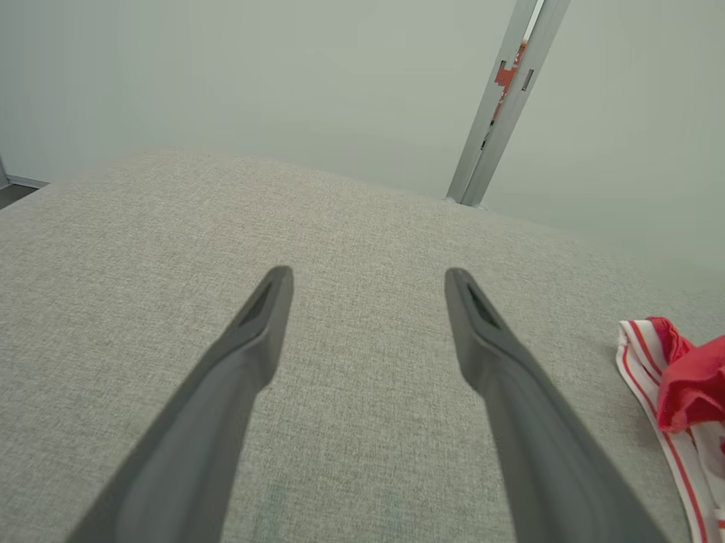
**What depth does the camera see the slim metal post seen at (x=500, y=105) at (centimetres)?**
Estimated at 64.7 cm.

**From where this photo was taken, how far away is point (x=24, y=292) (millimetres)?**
It's 207 mm away.

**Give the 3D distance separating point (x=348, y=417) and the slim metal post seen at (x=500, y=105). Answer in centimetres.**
I'd say 64.4 cm.

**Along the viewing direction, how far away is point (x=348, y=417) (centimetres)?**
The depth is 18.6 cm.

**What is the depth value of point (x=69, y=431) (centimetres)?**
Maybe 15.5 cm.

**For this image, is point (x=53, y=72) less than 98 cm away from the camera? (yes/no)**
yes

